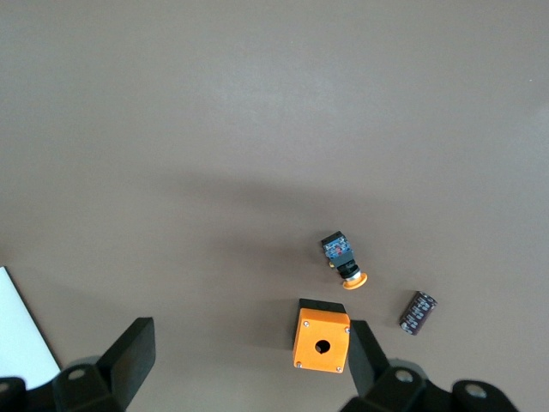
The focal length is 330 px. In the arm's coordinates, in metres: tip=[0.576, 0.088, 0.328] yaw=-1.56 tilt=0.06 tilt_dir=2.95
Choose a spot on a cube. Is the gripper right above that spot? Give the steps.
Cube: pixel (321, 344)
Spot straight below the gripper: (269, 209)
Gap right in the image ≈ 0.073 m
Gap up in the image ≈ -0.193 m
Image right, in the arm's axes = (cos(yaw), sin(yaw)) = (cos(-1.56), sin(-1.56)) = (0.011, -1.000)
Image up, in the arm's axes = (-sin(yaw), cos(yaw)) = (1.000, 0.011)
Move = gap right × image right + gap up × image up = 0.073 × (0.011, -1.000) + (-0.193) × (1.000, 0.011) = (-0.192, -0.075) m
Target = tip + move = (0.576, 0.088) + (-0.192, -0.075) = (0.384, 0.013) m
Distance to move = √((-0.192)² + (-0.075)²) = 0.206 m
Lined up (within 0.02 m)? 0.206 ≥ 0.02, so no
